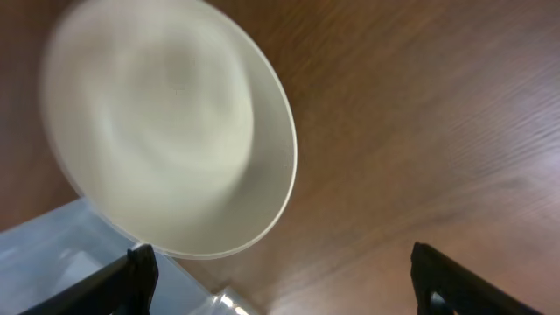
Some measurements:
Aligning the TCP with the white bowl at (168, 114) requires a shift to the left.
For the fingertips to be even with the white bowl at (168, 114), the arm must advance 17 cm.
